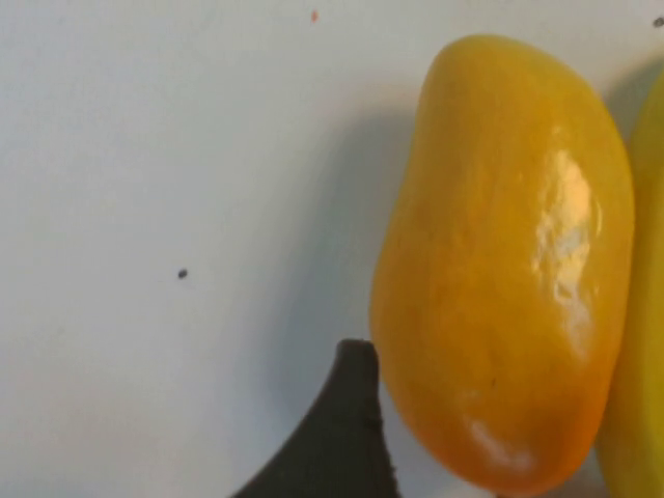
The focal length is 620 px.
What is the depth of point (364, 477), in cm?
7.2
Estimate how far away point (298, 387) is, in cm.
20.6
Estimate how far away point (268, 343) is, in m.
0.21
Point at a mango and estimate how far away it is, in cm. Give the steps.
Pixel: (503, 270)
Edges: (456, 474), (559, 62)
Size in pixels = √((559 − 456)² + (474 − 62)²) = 425 px
True size ≈ 10.3 cm
Distance from the camera = focal length × true size ÷ size in pixels = 620 × 10.3 ÷ 425 = 15.0 cm
